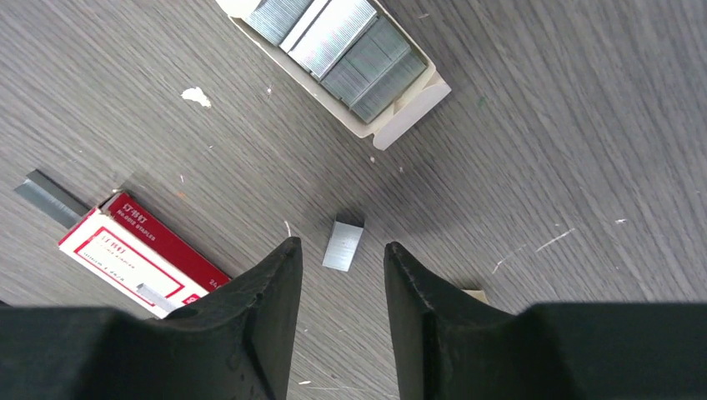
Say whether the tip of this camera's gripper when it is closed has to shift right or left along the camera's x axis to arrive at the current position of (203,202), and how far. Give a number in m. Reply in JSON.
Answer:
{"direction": "left", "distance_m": 0.060}

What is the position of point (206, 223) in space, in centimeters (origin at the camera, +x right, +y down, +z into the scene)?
(-6.4, 0.9, 16.2)

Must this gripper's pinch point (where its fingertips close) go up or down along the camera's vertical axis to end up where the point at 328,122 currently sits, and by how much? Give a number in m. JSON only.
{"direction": "up", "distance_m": 0.048}

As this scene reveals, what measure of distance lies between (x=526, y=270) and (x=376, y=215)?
2.91 inches

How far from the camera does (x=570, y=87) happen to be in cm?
11.7

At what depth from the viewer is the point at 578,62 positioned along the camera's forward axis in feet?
0.369

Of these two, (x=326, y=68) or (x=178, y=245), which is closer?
(x=326, y=68)

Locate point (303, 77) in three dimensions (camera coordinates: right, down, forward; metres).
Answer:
(-0.014, -0.039, 0.110)

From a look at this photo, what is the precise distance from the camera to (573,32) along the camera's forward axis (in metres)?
0.108

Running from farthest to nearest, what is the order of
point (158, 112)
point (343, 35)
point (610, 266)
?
point (610, 266)
point (158, 112)
point (343, 35)

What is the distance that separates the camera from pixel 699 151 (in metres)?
0.125

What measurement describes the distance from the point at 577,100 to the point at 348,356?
171mm

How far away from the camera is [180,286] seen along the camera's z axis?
0.163m

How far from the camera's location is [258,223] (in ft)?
0.523

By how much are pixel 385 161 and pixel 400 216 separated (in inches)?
1.05

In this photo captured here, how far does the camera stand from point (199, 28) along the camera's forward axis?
4.56 inches

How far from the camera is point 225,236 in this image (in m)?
0.165

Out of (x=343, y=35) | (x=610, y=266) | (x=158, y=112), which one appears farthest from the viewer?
(x=610, y=266)

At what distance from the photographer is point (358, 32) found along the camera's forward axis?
103 millimetres

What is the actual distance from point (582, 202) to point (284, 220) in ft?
0.397

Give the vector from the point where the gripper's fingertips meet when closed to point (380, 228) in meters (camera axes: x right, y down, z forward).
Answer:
(0.017, -0.008, 0.006)

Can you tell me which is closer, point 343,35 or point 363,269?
point 343,35

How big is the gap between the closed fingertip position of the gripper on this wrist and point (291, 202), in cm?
2.9

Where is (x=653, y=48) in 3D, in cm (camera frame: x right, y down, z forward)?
(9.3, -4.7, 10.9)

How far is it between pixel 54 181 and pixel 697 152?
0.252m

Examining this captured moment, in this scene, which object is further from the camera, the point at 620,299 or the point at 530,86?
the point at 620,299

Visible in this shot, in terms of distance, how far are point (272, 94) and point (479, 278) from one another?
0.121 m
